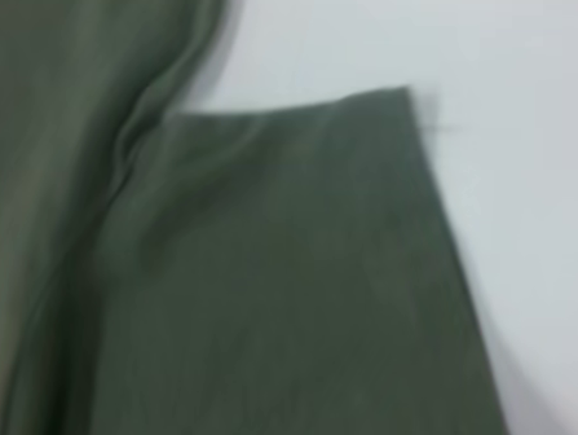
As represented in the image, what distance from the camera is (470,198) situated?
0.799ft

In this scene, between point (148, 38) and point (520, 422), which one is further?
point (148, 38)

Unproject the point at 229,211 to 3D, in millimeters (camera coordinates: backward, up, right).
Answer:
(-258, 2, -20)

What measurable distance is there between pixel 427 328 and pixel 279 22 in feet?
0.388

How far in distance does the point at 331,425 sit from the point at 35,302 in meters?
0.101

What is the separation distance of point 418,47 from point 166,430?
14.8 cm

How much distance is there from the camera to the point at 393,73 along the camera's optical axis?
262 millimetres

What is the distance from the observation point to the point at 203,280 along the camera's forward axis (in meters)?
0.252

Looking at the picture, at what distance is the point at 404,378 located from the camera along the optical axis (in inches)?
9.05

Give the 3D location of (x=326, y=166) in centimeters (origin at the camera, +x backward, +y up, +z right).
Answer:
(-25.8, 1.7, 1.2)

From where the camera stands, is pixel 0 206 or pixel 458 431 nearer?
pixel 458 431

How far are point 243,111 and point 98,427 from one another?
4.38 inches

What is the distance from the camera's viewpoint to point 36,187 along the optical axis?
10.52 inches

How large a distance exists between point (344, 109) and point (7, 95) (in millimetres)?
120

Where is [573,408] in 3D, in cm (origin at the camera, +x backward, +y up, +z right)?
(-21.8, -5.4, 8.0)

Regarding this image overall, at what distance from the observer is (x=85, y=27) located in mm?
287

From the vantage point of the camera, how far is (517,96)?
252mm

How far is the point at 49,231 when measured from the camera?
26.0cm

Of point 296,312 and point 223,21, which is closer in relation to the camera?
point 296,312

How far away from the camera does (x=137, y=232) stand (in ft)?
0.839
